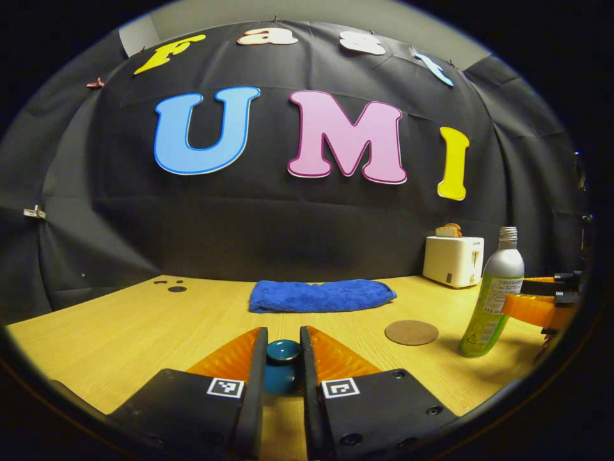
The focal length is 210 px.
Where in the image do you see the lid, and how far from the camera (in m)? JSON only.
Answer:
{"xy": [283, 366], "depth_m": 0.090}

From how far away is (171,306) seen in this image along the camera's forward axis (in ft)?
1.167

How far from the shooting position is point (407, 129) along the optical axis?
0.545m

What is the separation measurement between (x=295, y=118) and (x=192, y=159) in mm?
328

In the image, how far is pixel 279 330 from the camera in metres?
0.320

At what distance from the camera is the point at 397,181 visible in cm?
56.8

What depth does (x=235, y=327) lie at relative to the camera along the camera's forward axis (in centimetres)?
31.5

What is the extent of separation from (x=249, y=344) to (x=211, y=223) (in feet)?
1.679

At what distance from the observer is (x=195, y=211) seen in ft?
1.711

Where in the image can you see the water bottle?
(491,298)

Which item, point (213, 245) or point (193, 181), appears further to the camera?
point (213, 245)

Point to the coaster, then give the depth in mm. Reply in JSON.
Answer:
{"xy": [412, 332], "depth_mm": 274}

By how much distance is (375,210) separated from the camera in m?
0.596

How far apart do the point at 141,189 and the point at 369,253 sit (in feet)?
2.484

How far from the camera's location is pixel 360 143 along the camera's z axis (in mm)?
539

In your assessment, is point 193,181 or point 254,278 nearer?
point 193,181

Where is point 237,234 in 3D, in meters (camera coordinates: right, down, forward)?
(-0.199, 0.014, 0.559)

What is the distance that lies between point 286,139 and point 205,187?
0.909ft

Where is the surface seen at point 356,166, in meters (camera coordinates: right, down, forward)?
(0.148, -0.211, 0.555)
